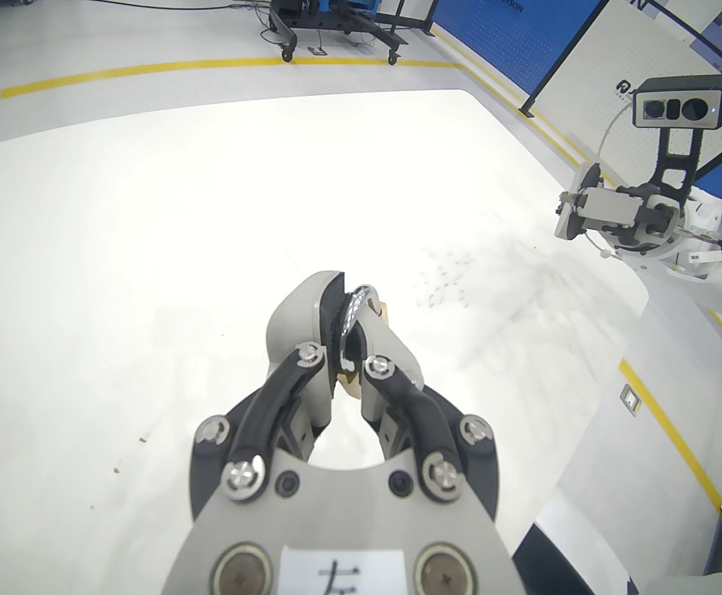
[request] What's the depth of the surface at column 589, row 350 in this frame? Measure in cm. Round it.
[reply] Around 37 cm.
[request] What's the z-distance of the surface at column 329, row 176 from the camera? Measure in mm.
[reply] 344 mm from the camera.
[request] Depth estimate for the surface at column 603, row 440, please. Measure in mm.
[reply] 1200 mm from the camera.
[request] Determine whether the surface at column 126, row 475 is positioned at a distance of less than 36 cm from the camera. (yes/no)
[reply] Yes
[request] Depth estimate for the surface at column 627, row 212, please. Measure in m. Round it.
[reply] The camera is 0.19 m from the surface at column 627, row 212.
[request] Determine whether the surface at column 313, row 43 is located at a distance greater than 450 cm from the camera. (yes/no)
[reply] No
